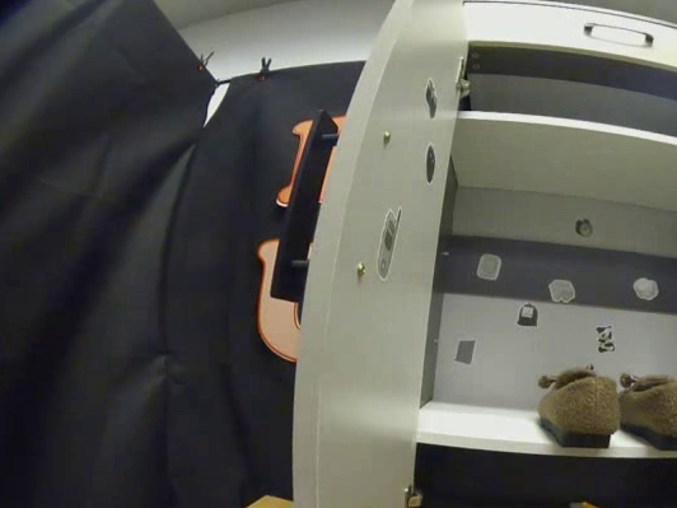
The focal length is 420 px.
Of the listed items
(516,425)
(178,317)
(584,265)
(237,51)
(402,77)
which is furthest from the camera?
(237,51)

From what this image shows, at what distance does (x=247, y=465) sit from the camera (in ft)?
3.278

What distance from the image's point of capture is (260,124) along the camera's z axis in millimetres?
1224

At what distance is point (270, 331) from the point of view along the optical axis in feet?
3.280

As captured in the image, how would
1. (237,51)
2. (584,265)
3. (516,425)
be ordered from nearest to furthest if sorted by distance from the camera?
(516,425) → (584,265) → (237,51)

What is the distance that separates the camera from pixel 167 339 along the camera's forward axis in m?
0.984

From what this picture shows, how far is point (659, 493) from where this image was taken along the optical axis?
0.462 meters

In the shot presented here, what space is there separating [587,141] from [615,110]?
0.222 metres

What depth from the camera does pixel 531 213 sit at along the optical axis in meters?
0.681

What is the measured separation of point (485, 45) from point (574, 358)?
0.623 m

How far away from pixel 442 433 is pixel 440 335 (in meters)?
0.282

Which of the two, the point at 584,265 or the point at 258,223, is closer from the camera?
the point at 584,265

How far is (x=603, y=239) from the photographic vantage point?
0.622 m

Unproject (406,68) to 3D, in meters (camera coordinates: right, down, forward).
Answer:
(0.040, -0.168, 0.292)

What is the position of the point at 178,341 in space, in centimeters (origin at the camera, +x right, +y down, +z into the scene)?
(-43.1, 23.0, 99.6)

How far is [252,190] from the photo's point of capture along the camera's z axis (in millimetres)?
1151

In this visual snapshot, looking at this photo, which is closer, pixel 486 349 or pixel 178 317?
pixel 486 349

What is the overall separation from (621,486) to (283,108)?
4.679 ft

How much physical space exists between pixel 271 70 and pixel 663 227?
52.04 inches

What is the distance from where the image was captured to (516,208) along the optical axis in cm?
69.3

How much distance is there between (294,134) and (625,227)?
91.6cm

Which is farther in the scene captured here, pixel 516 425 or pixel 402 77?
pixel 516 425

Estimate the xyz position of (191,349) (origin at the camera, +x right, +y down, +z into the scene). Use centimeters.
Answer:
(-40.3, 25.7, 101.2)
